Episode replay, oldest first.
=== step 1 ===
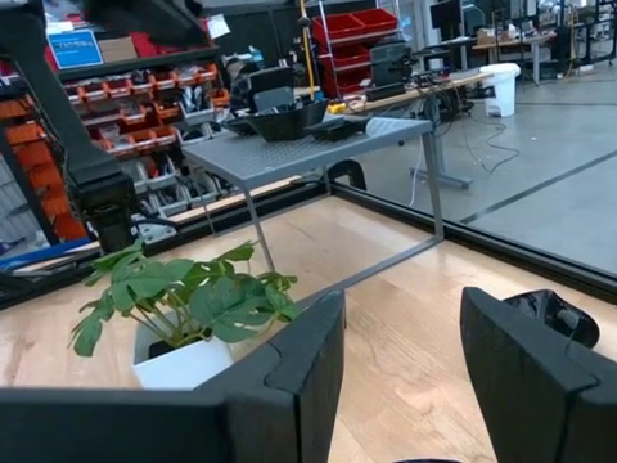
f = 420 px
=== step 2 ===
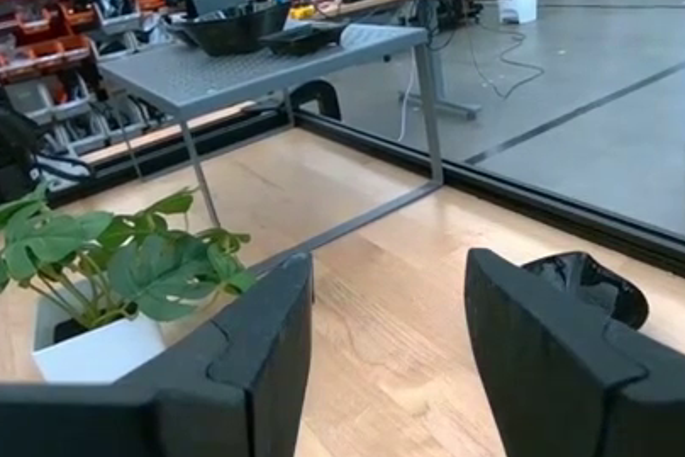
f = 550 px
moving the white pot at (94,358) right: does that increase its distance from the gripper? No
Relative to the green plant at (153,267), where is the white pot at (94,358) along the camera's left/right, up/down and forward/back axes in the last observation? 4.4 cm to the left; 5.9 cm down; 2.4 cm forward
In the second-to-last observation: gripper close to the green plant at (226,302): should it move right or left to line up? Left
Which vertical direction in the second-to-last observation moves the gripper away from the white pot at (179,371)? Up
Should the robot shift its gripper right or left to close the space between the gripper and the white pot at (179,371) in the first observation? Left
